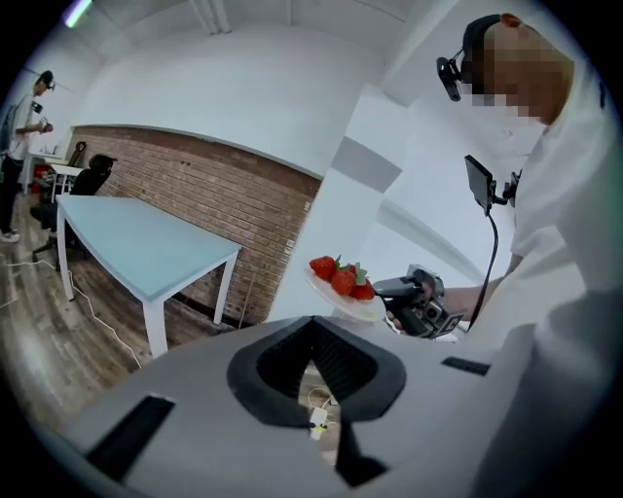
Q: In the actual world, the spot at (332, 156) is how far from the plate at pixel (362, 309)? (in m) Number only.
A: 0.999
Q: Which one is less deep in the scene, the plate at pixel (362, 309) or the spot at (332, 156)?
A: plate at pixel (362, 309)
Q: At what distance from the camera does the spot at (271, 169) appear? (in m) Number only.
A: 0.987
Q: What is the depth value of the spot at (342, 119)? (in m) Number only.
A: 0.842
